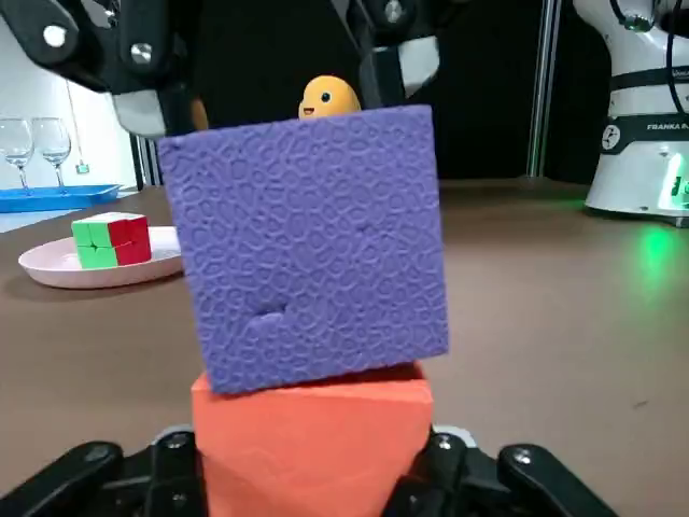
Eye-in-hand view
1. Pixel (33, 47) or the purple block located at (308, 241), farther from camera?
pixel (33, 47)
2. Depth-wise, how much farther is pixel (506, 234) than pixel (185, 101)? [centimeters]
41.6 centimeters
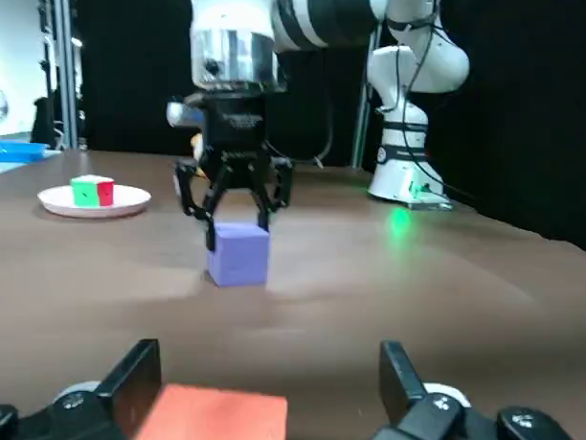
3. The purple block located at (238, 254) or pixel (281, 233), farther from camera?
pixel (281, 233)
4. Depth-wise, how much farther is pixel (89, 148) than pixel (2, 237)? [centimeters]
91.3 centimeters
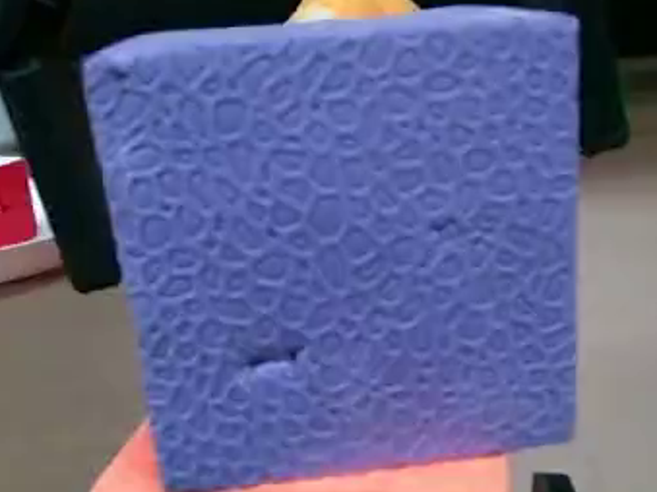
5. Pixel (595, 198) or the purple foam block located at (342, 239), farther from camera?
pixel (595, 198)
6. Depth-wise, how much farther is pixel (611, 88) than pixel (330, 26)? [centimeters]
6.1 centimeters
